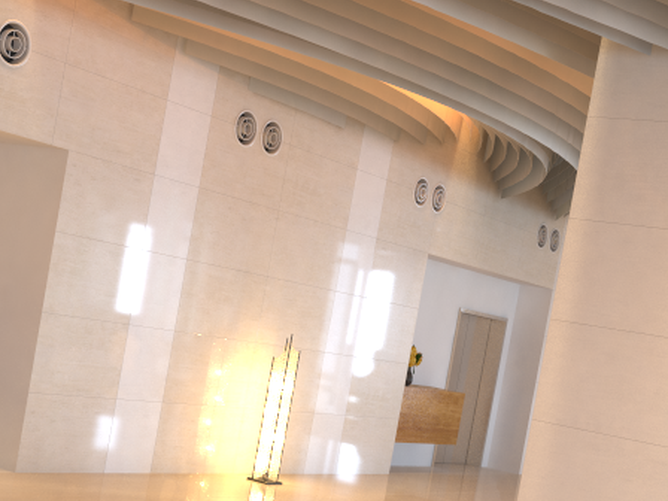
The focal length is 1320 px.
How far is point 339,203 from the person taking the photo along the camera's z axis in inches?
542

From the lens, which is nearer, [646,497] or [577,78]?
[646,497]

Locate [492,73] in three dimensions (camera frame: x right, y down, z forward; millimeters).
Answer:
(1224, -1349, 10349)

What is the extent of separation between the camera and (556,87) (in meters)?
10.9

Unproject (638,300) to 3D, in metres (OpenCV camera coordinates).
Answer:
(1.80, 0.30, 7.78)

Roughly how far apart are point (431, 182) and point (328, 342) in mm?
2478

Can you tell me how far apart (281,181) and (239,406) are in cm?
221

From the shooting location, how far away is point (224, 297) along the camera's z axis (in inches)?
488

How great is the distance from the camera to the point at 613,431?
25.4ft

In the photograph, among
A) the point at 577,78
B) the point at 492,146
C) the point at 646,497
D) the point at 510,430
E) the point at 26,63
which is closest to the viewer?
the point at 646,497

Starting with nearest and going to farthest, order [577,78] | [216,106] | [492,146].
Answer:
[577,78] → [216,106] → [492,146]

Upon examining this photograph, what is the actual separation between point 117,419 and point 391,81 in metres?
3.75

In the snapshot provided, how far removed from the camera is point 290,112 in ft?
42.3

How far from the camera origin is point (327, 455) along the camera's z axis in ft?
46.3

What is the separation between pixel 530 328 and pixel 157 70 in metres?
8.55

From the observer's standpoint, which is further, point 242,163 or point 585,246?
point 242,163

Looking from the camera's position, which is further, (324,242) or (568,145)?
(324,242)

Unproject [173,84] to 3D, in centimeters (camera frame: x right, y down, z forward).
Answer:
(-137, -141, 1152)

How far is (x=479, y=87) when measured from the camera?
10.5 meters

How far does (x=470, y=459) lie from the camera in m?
18.2

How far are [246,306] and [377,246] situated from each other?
2.28 m

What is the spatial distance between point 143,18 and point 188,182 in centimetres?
152

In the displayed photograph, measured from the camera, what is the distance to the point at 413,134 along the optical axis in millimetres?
14406
